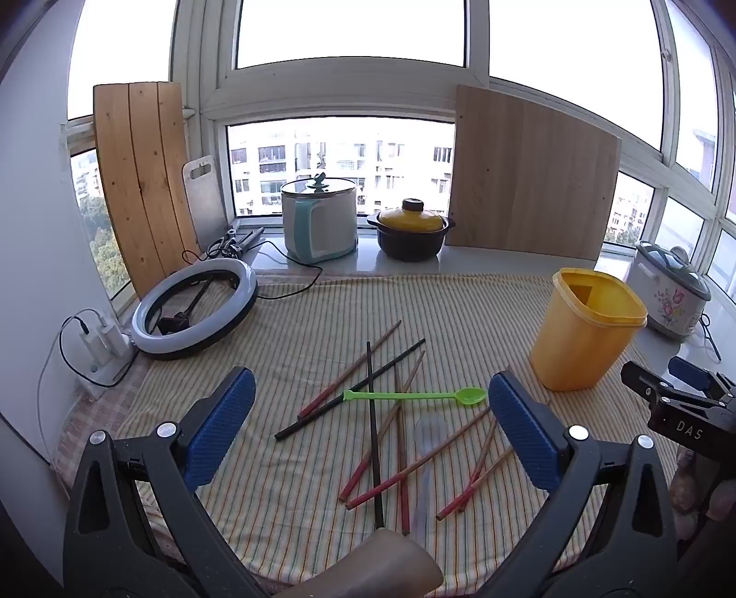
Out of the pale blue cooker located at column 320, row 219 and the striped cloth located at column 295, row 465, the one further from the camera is the pale blue cooker.
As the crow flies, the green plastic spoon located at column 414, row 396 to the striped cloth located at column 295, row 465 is 16 cm.
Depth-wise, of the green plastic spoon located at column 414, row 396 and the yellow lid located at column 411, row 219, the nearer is the green plastic spoon.
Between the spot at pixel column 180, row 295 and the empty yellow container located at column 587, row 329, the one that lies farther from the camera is the spot at pixel column 180, row 295.
